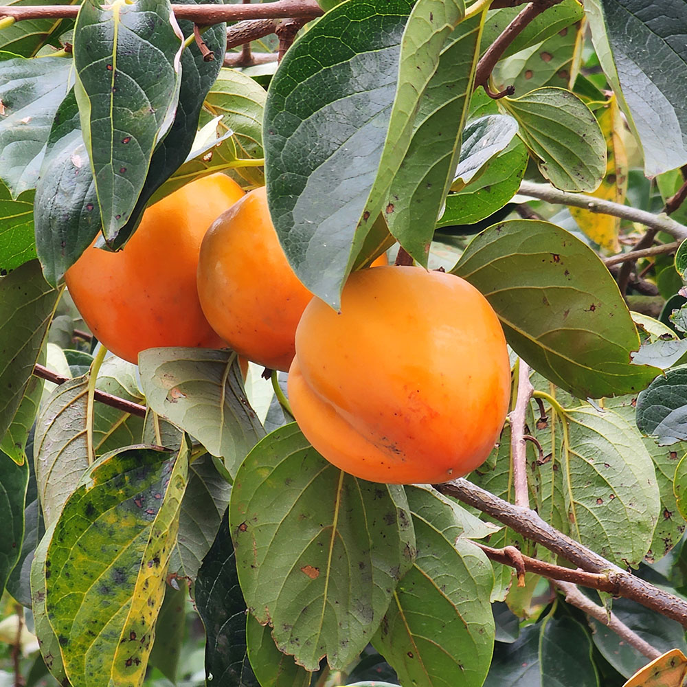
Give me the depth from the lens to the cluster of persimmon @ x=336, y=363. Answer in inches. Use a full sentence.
The estimated depth of the cluster of persimmon @ x=336, y=363 from the camera is 15.3 inches.
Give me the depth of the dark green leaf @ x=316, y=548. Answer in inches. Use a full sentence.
The estimated depth of the dark green leaf @ x=316, y=548 from the camera is 18.4 inches.
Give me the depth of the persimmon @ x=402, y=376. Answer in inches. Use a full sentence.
The estimated depth of the persimmon @ x=402, y=376 from the camera is 15.1 inches.
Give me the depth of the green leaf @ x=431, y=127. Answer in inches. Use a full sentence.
The estimated depth of the green leaf @ x=431, y=127 from the camera is 14.5 inches.
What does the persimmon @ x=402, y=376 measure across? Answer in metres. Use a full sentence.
The width of the persimmon @ x=402, y=376 is 0.067 metres.
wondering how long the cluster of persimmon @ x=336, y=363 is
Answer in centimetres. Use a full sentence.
At full length, the cluster of persimmon @ x=336, y=363 measures close to 14.1 centimetres.
